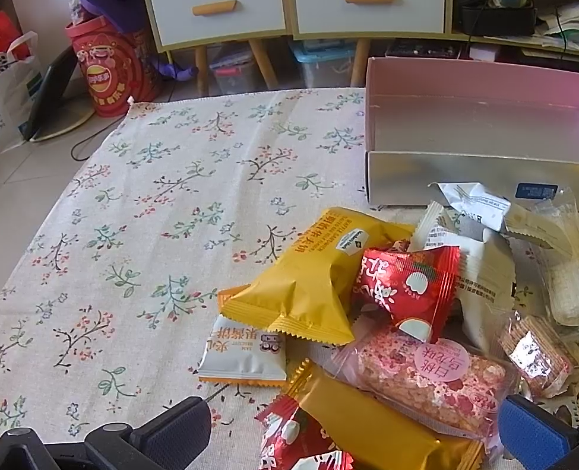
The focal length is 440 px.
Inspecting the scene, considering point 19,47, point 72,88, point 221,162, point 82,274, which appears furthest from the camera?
point 72,88

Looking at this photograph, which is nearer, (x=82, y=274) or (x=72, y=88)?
(x=82, y=274)

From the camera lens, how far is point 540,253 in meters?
0.234

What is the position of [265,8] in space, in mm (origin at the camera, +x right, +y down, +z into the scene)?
(-79, -579, 1026)

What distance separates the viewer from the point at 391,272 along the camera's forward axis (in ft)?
0.697

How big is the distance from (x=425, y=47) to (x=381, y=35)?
0.121 metres

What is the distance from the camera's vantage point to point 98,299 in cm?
30.4

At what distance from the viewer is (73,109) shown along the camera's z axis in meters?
1.472

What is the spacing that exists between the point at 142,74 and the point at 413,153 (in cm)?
124.7

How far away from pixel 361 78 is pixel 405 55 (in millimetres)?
143

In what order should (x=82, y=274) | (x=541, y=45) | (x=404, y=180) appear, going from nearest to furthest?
(x=404, y=180)
(x=82, y=274)
(x=541, y=45)

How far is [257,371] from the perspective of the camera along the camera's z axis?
23.0 cm

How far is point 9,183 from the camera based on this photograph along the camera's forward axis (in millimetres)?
1229

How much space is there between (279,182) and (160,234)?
10.6 cm

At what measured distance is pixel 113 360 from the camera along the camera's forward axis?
0.860 ft

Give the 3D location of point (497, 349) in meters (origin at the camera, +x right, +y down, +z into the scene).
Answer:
(0.105, 0.057, 0.203)

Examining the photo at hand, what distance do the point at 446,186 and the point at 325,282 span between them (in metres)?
0.105

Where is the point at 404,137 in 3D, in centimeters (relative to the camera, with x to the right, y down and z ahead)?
(10.1, -8.9, 38.5)

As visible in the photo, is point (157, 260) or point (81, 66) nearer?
point (157, 260)

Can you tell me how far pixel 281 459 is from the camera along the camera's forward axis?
0.170 metres

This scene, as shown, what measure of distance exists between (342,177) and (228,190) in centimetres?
9.6

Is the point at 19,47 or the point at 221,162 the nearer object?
the point at 221,162

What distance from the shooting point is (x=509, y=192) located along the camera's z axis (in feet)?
0.945
